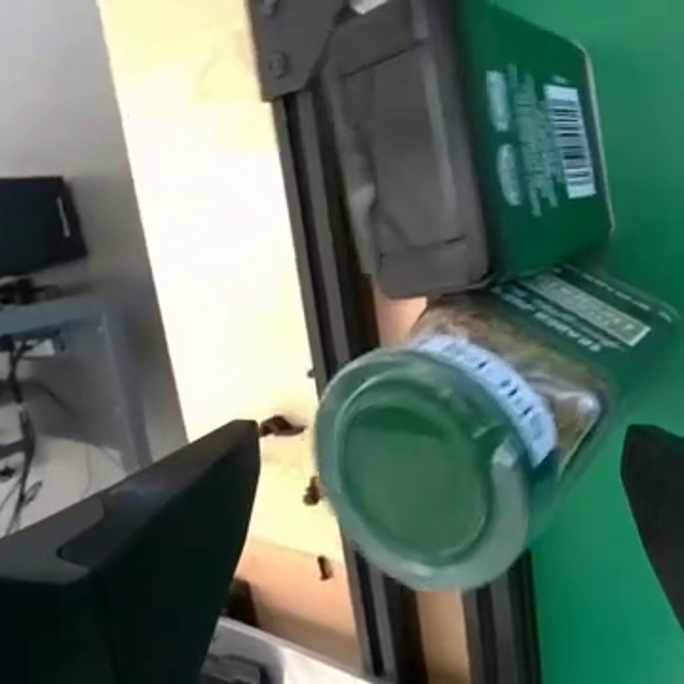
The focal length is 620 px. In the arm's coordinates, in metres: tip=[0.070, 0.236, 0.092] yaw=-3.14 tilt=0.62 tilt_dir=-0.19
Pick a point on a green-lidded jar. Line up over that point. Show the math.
Green-lidded jar: pixel (470, 447)
Going straight down, the gripper lands at: (427, 456)
Error right in the image: about 0.010 m
Error up in the image: about 0.006 m
Image right, in the arm's axes = (cos(yaw), sin(yaw)) = (cos(-3.14), sin(-3.14)) = (-1.000, -0.002)
Image up, in the arm's axes = (-sin(yaw), cos(yaw)) = (0.002, -1.000)
Move = error right * image right + error up * image up = 0.010 * (-1.000, -0.002) + 0.006 * (0.002, -1.000) = (-0.010, -0.006) m
New position = tip + move = (0.070, 0.236) + (-0.010, -0.006) = (0.060, 0.230) m
Distance to move = sqrt((-0.010)^2 + (-0.006)^2) = 0.012 m
Already lined up (within 0.02 m)? 0.012 < 0.02, so yes
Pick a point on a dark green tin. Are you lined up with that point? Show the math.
Dark green tin: pixel (519, 124)
Going straight down, the gripper lands at: (427, 456)
Error right in the image: about -0.005 m, after correcting for the viewing angle (in raw pixels, the point is right of the landing spot)
Error up in the image: about 0.060 m
Image right, in the arm's axes = (cos(yaw), sin(yaw)) = (cos(-3.14), sin(-3.14)) = (-1.000, -0.002)
Image up, in the arm's axes = (-sin(yaw), cos(yaw)) = (0.002, -1.000)
Move = error right * image right + error up * image up = -0.005 * (-1.000, -0.002) + 0.060 * (0.002, -1.000) = (0.005, -0.060) m
New position = tip + move = (0.070, 0.236) + (0.005, -0.060) = (0.075, 0.176) m
Distance to move = sqrt(0.005^2 + (-0.060)^2) = 0.060 m
Lined up (within 0.02 m)? 0.060 >= 0.02, so no
